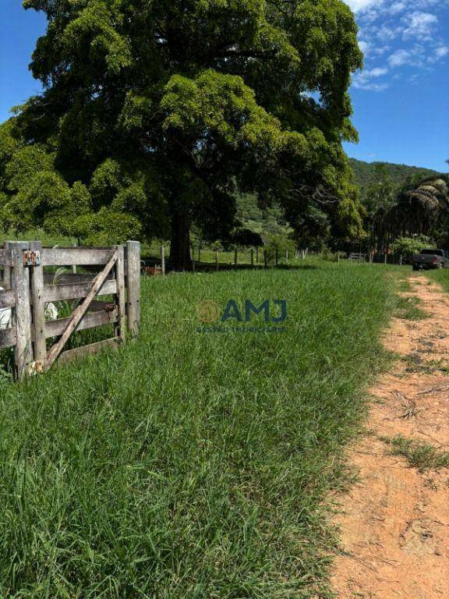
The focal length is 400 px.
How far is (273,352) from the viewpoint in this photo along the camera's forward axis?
15.0 ft

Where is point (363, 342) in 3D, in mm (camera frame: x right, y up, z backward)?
(1996, -609, -5703)

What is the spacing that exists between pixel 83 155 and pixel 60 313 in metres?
11.6

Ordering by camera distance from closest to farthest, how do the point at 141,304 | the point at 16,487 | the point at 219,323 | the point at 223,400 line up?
the point at 16,487
the point at 223,400
the point at 219,323
the point at 141,304

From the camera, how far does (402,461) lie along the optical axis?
9.79 ft

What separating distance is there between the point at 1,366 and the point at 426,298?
37.9ft

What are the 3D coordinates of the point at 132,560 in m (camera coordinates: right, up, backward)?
(-0.39, -1.11, -1.69)

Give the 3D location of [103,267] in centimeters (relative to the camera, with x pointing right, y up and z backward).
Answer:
(-146, 39, -480)

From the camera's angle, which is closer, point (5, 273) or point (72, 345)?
point (5, 273)

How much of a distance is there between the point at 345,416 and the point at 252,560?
1.94 meters

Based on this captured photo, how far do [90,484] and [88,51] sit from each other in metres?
15.1

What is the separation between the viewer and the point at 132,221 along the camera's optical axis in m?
13.3

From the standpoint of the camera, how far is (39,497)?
1.92 meters

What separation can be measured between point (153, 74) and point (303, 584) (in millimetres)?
15209

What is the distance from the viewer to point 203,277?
37.3 ft

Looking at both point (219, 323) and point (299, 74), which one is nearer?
point (219, 323)

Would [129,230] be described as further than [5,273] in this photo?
Yes

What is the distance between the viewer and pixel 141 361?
3.88 m

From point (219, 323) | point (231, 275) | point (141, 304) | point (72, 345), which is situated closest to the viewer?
point (72, 345)

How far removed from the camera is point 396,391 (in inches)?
171

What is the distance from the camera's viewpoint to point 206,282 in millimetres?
9742

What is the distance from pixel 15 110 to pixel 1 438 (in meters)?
17.6

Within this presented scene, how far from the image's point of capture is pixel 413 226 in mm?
44469
